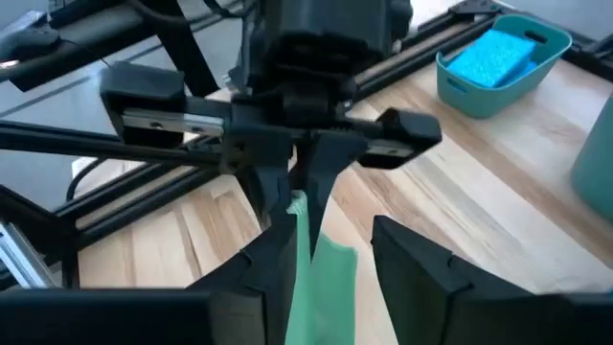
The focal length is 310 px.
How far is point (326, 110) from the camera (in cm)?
16.5
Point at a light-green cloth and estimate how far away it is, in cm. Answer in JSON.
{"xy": [322, 312], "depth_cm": 16.4}
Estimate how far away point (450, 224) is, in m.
0.341
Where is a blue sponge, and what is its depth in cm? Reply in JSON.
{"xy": [494, 58], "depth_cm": 40.3}
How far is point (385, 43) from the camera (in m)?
0.130
